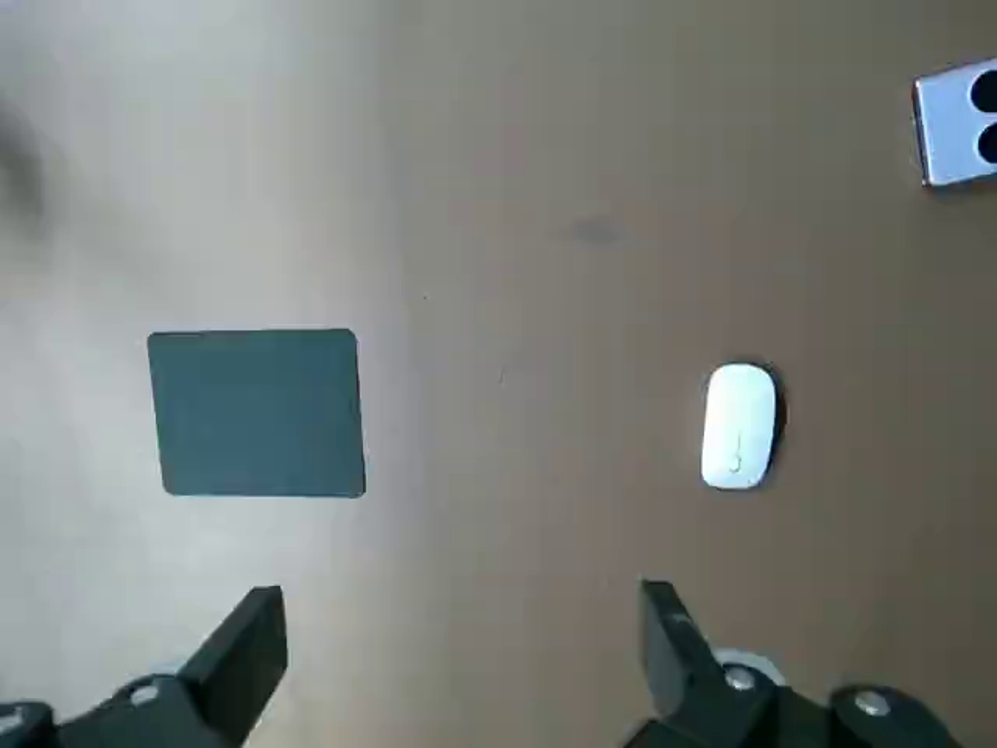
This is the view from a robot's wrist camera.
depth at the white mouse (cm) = 52
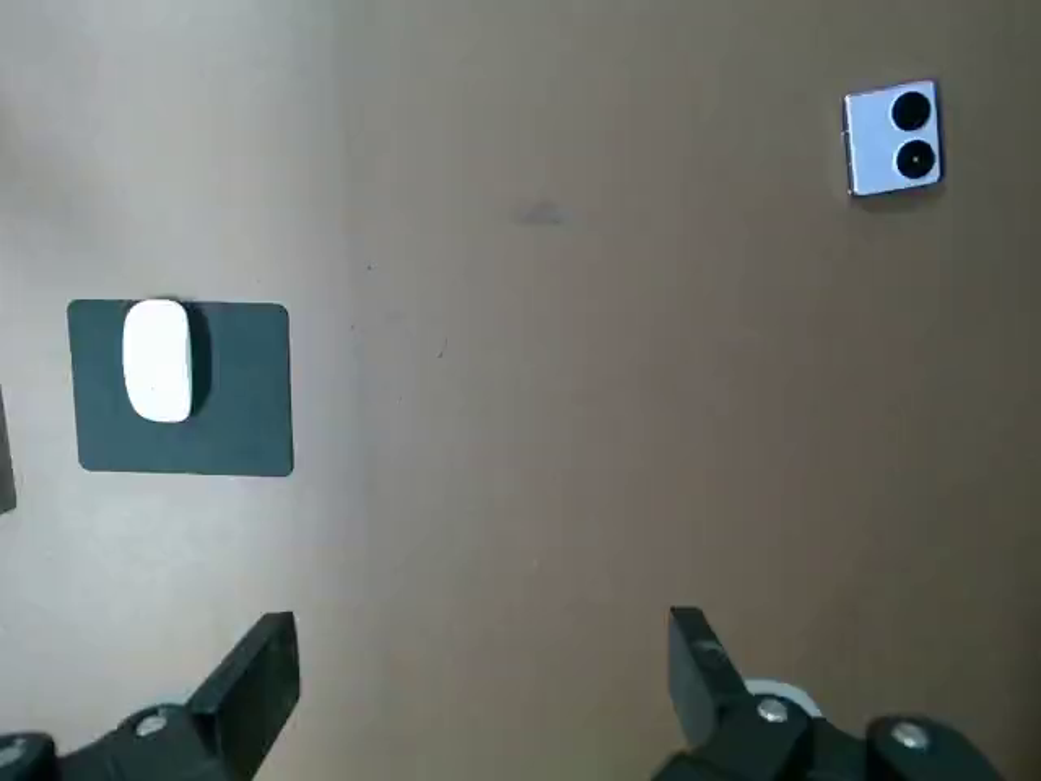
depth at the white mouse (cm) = 57
